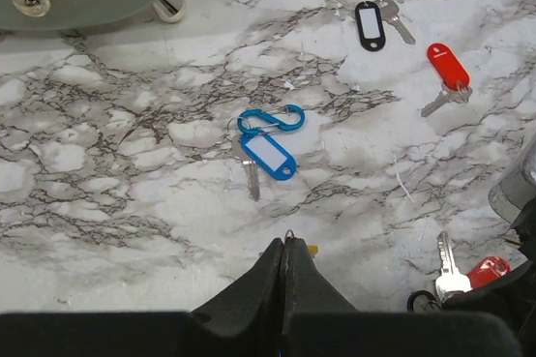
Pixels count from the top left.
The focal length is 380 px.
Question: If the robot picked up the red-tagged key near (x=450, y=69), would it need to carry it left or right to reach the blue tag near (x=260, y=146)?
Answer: Left

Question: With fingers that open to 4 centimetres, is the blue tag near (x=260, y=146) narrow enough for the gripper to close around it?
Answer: Yep

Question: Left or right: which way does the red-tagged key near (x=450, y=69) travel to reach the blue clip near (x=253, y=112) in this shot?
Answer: Left

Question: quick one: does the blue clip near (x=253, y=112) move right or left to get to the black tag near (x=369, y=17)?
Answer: Right

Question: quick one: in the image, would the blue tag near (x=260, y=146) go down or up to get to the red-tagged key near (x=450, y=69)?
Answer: Up

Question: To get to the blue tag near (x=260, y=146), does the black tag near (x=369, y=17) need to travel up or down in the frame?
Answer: Down

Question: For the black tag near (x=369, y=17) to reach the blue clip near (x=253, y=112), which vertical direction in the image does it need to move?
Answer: Down

